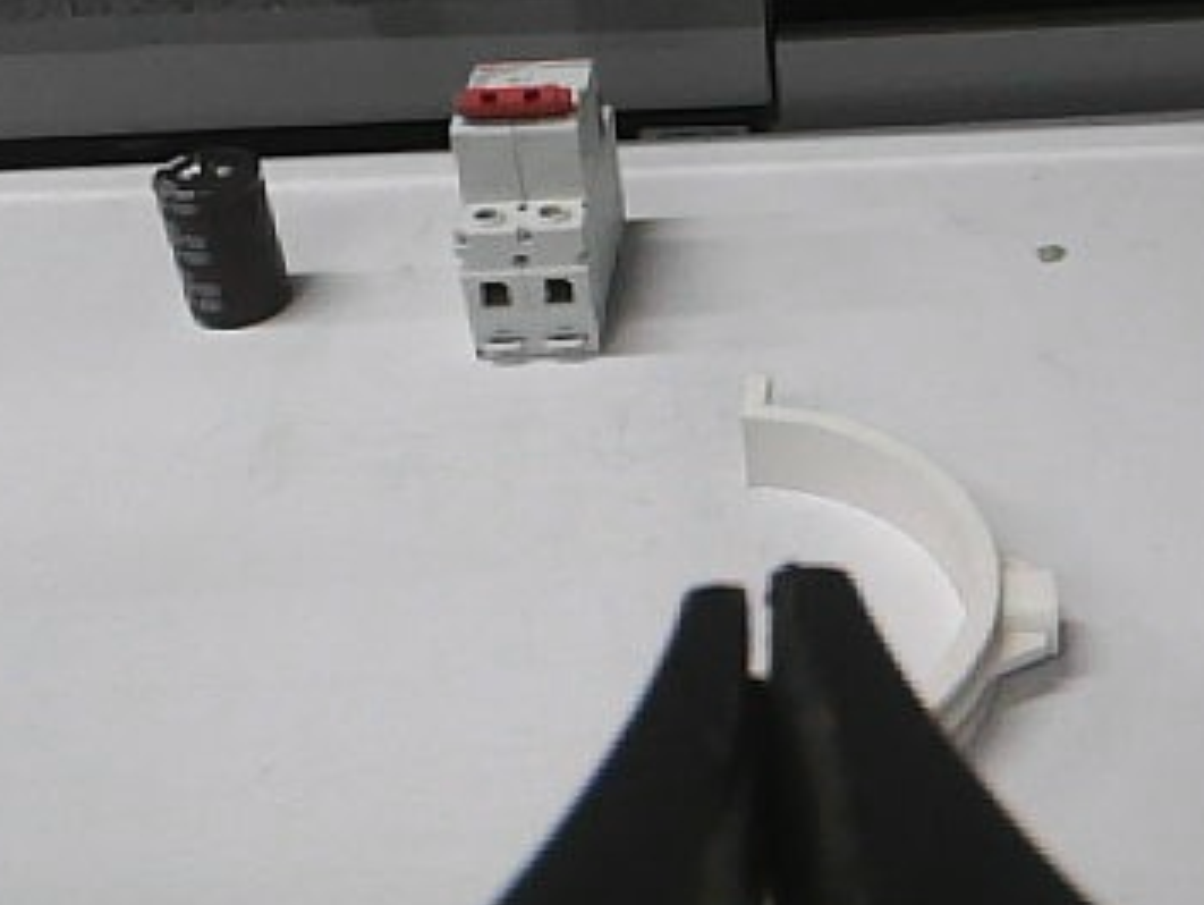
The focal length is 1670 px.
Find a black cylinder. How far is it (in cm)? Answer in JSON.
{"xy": [215, 219], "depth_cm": 47.1}
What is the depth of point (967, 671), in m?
0.328
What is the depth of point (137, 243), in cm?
54.0
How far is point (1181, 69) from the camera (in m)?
0.569
